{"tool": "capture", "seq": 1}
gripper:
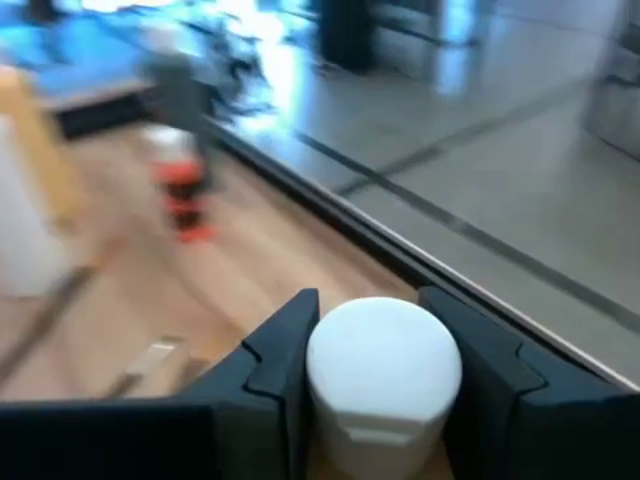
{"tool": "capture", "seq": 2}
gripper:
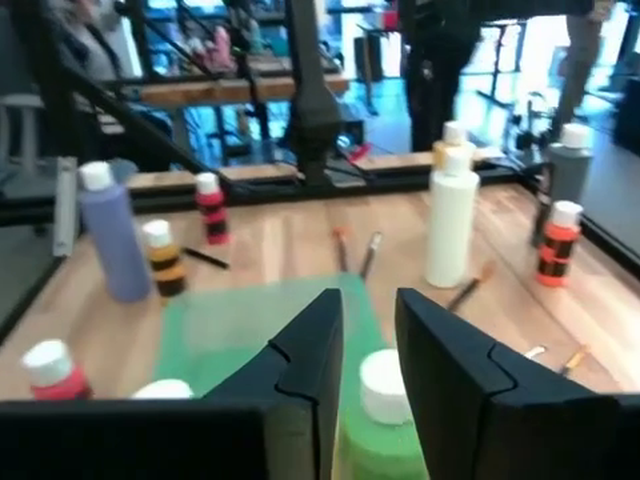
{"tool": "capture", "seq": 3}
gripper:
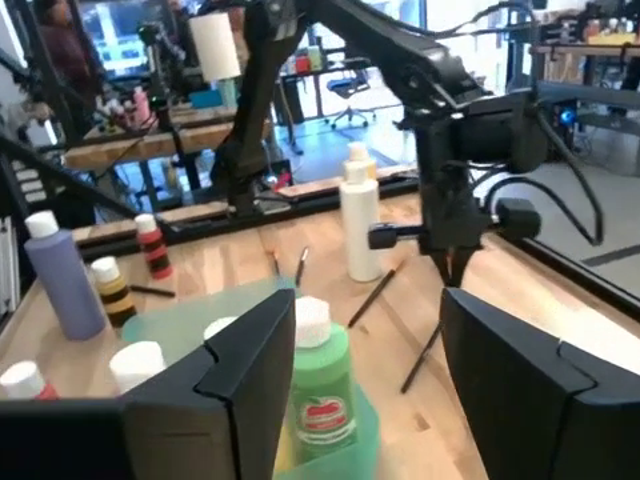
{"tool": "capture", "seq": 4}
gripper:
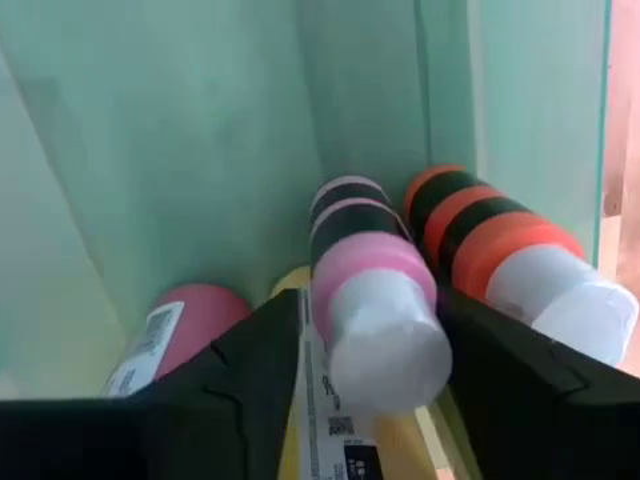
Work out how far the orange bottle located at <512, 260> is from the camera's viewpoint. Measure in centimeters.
It's 11 cm away.

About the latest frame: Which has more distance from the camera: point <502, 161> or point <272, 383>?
I'd go with point <502, 161>.

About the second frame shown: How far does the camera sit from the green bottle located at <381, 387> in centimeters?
It's about 19 cm away.

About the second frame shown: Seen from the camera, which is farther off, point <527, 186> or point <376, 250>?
Point <527, 186> is deeper.

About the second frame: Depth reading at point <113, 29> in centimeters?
About 177 cm.

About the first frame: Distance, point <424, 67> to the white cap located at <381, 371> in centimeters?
My estimate is 350 cm.

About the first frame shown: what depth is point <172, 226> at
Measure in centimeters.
About 39 cm.

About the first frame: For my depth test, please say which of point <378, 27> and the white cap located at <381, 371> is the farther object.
Point <378, 27>.

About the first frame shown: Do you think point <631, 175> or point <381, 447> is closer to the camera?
Point <381, 447>.

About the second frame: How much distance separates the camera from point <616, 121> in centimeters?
About 325 cm.

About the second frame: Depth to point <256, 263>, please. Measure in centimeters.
It's roughly 58 cm from the lens.

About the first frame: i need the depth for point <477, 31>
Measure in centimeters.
The depth is 345 cm.

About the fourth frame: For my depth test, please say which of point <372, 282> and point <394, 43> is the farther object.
The more distant is point <394, 43>.

